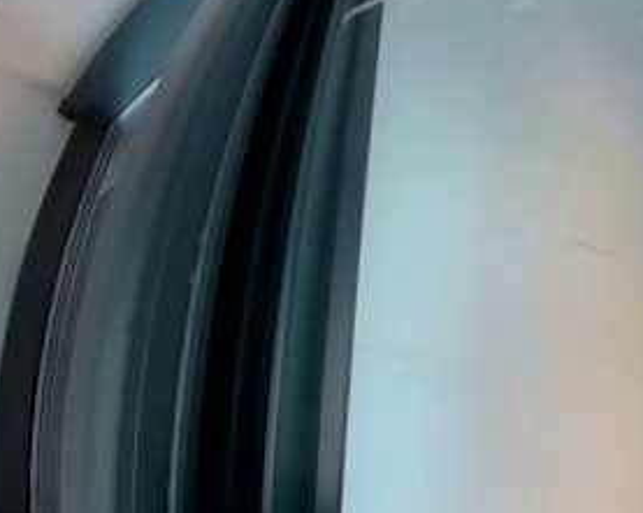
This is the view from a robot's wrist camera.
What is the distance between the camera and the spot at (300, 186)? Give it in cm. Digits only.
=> 10.8
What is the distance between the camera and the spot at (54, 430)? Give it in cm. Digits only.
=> 51.0
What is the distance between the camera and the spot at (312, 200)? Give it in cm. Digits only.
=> 10.6
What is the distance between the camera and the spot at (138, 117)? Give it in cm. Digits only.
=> 70.4
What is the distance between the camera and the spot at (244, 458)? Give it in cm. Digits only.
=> 7.8
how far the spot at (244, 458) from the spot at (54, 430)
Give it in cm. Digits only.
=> 67.8
